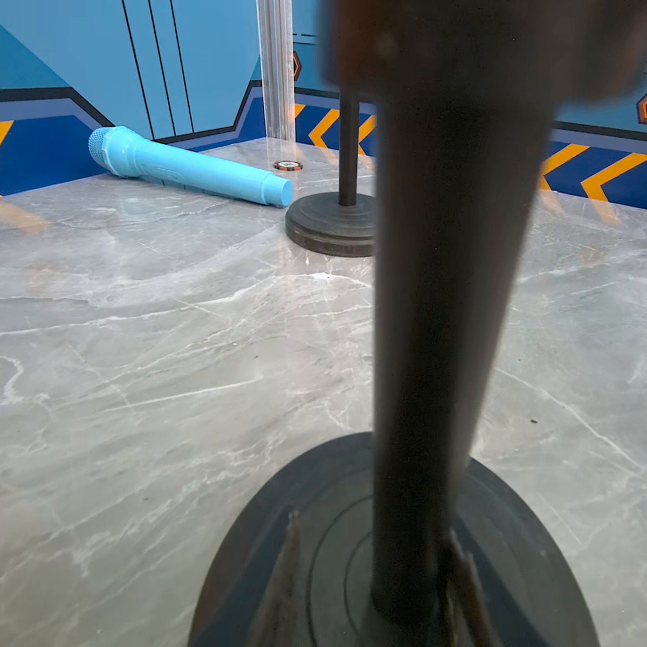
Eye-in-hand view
(1) pointing at the thin black metal pole at (343, 158): required horizontal and vertical move
Answer in centimeters.
Solution: About 2.3 centimetres left and 6.1 centimetres up.
(2) How far is it, along the gripper's heading, from the fingertips to the thin black metal pole at (343, 158) in centimeters?
Solution: Around 27.5 centimetres to go.
